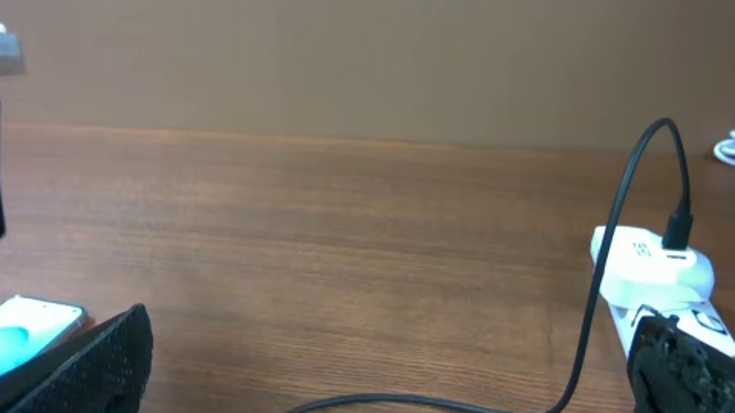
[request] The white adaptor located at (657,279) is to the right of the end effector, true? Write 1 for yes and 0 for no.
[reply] 1
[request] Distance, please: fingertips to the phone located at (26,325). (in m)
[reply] 0.358 metres
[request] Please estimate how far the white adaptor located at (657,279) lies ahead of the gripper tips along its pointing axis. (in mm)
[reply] 186 millimetres
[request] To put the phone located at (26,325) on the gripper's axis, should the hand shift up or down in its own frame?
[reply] down
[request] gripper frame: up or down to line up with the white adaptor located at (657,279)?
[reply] down
